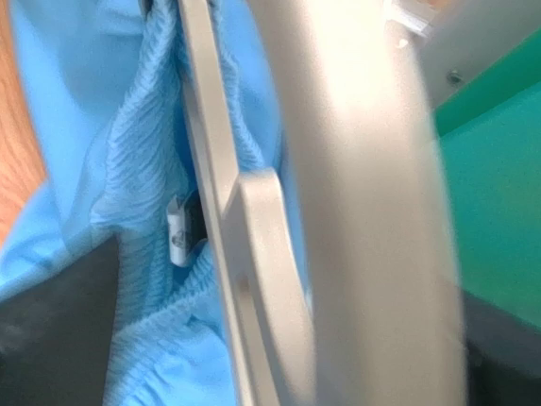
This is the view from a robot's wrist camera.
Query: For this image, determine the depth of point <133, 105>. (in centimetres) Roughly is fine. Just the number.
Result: 21
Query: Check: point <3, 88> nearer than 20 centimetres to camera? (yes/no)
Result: No
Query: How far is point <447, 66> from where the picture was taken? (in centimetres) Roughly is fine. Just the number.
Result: 33
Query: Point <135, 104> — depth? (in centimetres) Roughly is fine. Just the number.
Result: 21
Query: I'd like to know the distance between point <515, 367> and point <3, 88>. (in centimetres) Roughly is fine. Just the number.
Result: 37
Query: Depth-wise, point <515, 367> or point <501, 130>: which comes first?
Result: point <515, 367>
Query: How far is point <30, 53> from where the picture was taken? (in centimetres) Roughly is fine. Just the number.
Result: 33
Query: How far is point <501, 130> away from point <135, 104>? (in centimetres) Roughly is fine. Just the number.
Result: 14
